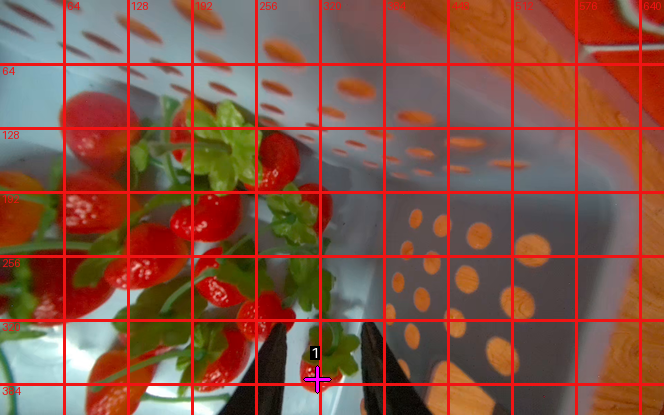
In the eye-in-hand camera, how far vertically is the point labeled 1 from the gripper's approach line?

Estimate: 3 cm down.

